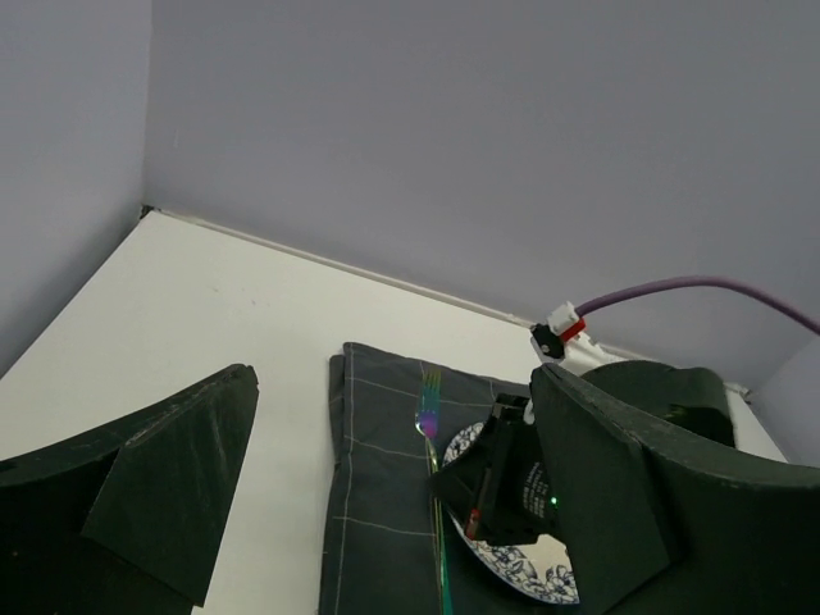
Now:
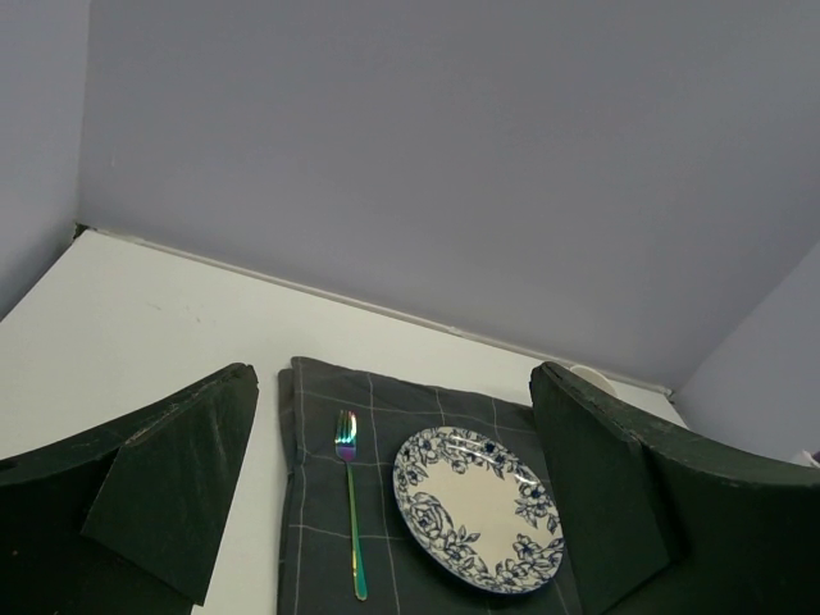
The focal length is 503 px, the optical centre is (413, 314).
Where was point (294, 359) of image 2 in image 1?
[346, 345]
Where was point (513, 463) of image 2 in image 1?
hidden
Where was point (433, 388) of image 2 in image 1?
[488, 379]
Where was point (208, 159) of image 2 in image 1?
[265, 140]
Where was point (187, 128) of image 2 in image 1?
[245, 109]
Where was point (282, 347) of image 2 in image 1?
[335, 332]
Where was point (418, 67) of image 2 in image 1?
[481, 39]
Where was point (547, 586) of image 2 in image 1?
hidden
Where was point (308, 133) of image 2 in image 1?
[365, 113]
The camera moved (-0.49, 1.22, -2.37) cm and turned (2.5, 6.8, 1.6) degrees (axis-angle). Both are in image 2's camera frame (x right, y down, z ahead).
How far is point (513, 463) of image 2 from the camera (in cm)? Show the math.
Match in image 1: hidden, so can't triangulate
Depth ≈ 64.9 cm
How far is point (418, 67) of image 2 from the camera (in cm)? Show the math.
Match in image 1: (481, 39)
Lens distortion: small
Without the rotation = (481, 39) rotated by (-2.5, -6.8, -1.6) degrees = (413, 68)
Parallax in x = 413 − 418 = -5 px, too small to triangulate
Depth ≈ 66.3 cm
